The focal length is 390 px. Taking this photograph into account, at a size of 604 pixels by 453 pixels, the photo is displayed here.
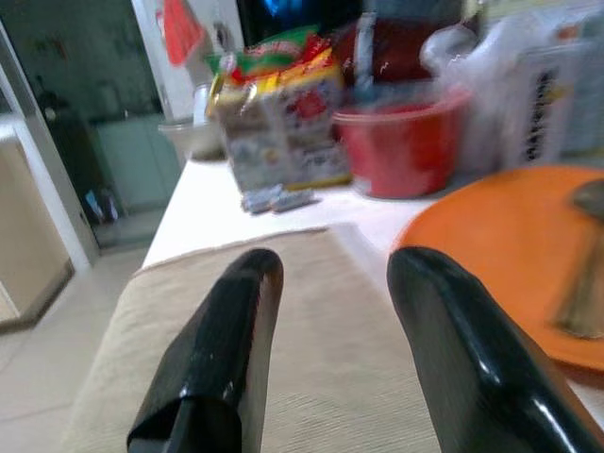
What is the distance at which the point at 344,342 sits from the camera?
8.21 inches

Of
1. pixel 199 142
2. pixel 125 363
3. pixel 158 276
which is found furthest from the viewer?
pixel 199 142

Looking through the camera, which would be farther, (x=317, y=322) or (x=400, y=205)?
(x=400, y=205)

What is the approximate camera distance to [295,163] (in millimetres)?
428

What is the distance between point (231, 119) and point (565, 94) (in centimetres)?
31.2

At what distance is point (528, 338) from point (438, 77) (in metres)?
0.36

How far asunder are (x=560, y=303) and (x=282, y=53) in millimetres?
403

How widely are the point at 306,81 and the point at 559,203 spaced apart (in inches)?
10.00

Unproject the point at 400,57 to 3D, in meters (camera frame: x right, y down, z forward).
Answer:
(0.104, -0.185, 0.422)

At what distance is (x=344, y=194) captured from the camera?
1.348 ft

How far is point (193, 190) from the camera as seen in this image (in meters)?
0.50

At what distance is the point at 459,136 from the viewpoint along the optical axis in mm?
362

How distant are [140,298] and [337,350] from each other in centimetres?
15.9

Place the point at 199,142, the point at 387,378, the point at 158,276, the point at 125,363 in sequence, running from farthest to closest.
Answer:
the point at 199,142 > the point at 158,276 > the point at 125,363 > the point at 387,378

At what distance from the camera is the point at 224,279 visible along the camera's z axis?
0.08 meters

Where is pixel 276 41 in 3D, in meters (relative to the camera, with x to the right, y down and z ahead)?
(-0.037, -0.229, 0.479)

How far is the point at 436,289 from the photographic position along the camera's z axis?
76 mm

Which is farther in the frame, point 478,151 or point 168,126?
point 168,126

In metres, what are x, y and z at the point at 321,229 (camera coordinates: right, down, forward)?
(0.013, 0.004, 0.338)

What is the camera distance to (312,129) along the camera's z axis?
0.41 metres

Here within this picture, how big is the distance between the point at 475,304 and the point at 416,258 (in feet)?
0.08

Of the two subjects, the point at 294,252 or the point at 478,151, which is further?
the point at 478,151

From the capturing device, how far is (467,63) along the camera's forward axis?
337 millimetres
